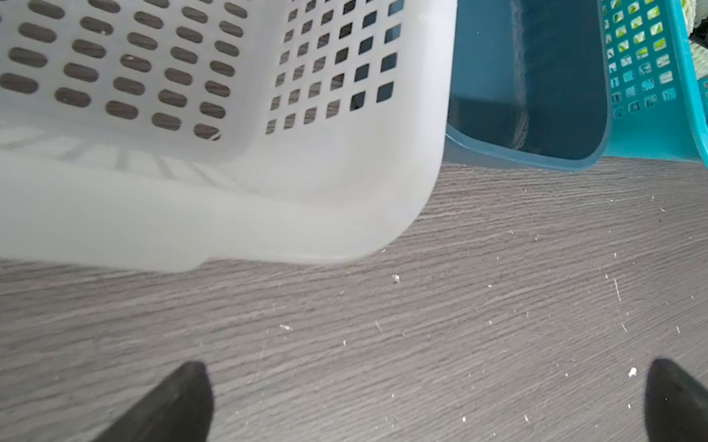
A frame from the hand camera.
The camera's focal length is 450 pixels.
(1) please estimate depth for the worktop at (391, 304)
No need to be exact.
Solution: 10 inches
(2) please estimate depth for the surface at (313, 361)
No need to be exact.
Solution: 9 inches
(3) please estimate depth for the surface at (406, 117)
No need to be exact.
Solution: 5 inches
(4) please estimate depth for the surface at (285, 384)
No need to be exact.
Solution: 8 inches
(5) please estimate depth for the surface at (319, 366)
No need to be exact.
Solution: 9 inches
